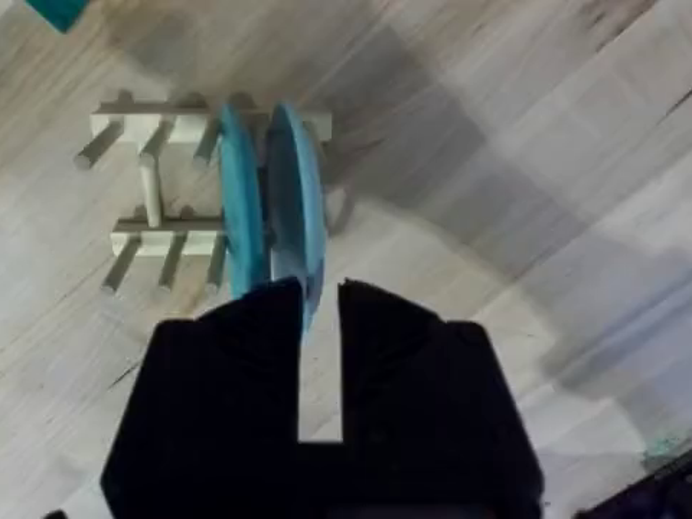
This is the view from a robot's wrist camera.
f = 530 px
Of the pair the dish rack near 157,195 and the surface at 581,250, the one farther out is the surface at 581,250.
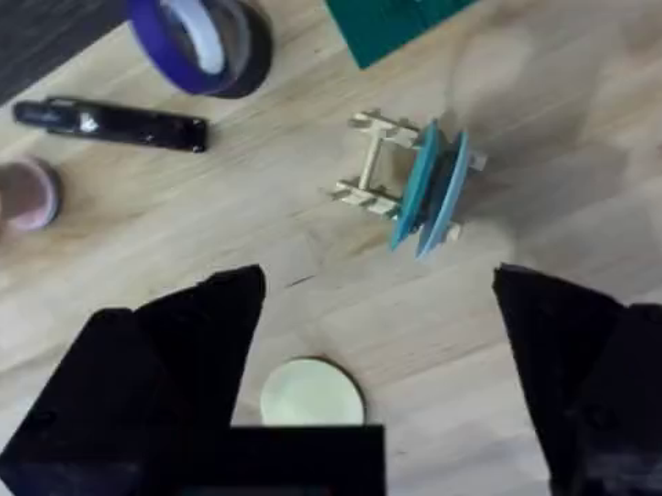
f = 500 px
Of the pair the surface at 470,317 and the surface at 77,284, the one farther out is the surface at 77,284.
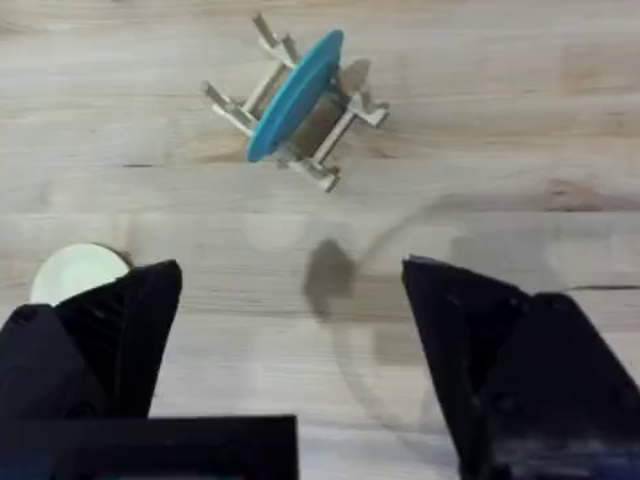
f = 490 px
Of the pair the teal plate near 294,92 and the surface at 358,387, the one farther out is the surface at 358,387.
